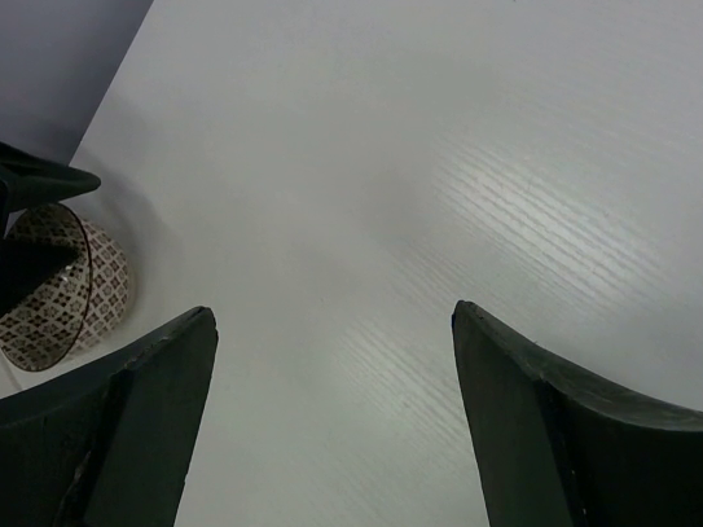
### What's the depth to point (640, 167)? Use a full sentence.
The distance from the camera to point (640, 167) is 23.1 centimeters.

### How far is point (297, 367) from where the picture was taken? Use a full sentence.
Along the camera's viewing axis, point (297, 367) is 31.2 centimeters out.

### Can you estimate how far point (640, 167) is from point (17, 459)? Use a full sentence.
The direct distance between point (17, 459) and point (640, 167) works out to 25.1 centimeters.

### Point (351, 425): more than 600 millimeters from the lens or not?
No

